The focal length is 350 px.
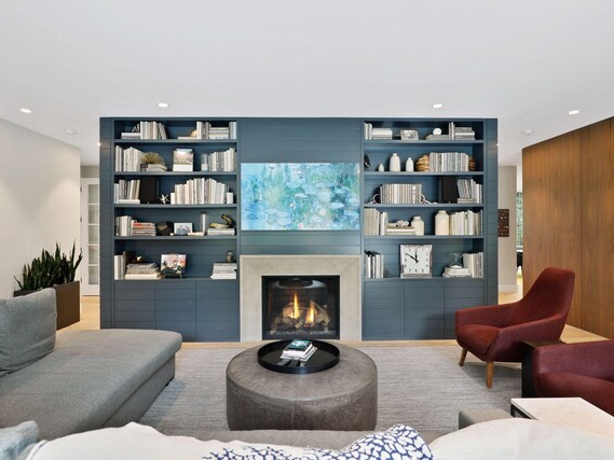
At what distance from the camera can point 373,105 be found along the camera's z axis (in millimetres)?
3519

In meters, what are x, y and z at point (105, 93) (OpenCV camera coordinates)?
(-1.84, -1.25, 3.10)

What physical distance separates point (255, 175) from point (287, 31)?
1.86 meters

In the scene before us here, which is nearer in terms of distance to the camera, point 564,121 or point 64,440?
point 64,440

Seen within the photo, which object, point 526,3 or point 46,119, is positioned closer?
point 526,3

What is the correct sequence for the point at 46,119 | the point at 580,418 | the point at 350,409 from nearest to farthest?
the point at 580,418 < the point at 350,409 < the point at 46,119

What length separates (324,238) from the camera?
3.95 m

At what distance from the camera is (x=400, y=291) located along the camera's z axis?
395 cm

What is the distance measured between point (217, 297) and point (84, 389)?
2.16m

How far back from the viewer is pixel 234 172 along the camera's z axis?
3.88 m

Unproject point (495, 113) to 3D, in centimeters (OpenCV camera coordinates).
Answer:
(201, -125, 378)

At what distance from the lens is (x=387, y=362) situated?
3305 mm

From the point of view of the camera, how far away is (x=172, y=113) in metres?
3.69

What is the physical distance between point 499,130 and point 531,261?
2135mm

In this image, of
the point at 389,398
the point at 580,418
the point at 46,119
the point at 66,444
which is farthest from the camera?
the point at 46,119

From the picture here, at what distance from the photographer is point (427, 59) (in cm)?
259

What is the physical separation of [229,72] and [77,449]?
269cm

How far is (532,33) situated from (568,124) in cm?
246

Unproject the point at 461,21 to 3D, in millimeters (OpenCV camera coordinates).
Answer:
(921, -1253, 2112)

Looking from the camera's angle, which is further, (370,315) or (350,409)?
(370,315)

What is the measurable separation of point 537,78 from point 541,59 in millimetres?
349

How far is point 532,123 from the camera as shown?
4098 mm

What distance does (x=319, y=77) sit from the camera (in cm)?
284
